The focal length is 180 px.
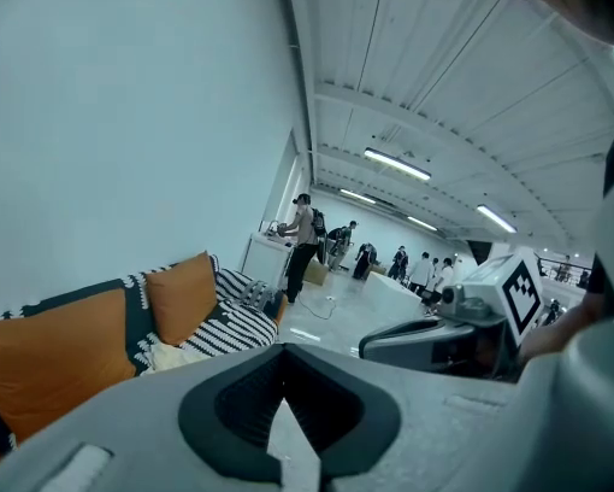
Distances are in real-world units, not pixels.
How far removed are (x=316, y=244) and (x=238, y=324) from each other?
5.406 ft

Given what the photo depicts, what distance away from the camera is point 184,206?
87.8 cm

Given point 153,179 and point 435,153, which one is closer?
point 153,179

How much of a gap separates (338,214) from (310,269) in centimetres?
194.6

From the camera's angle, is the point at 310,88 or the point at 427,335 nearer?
the point at 427,335

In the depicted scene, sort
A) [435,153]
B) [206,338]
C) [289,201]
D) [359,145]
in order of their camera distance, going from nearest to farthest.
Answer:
[206,338]
[435,153]
[359,145]
[289,201]

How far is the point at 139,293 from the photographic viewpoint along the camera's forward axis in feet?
1.963

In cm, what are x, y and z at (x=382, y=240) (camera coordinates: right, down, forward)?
(201.9, -15.4, 477.9)

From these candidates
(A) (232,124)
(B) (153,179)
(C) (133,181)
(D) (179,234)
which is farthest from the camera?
(A) (232,124)

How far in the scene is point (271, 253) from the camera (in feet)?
6.975

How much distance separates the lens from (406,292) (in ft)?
10.952

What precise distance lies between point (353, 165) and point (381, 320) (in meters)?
3.279

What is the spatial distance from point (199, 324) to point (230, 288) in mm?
442

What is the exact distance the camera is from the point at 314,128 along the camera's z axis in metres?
2.833

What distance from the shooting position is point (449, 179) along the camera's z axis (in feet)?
9.756

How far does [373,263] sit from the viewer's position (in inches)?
187.68

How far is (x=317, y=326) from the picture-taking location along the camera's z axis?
7.013ft

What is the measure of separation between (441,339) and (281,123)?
90.51 inches

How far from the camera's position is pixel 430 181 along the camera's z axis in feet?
11.308

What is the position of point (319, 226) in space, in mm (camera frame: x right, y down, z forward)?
(169, -266, 2425)

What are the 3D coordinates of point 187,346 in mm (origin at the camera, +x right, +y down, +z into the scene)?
(-566, 485, 690)

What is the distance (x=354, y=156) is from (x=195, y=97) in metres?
3.627
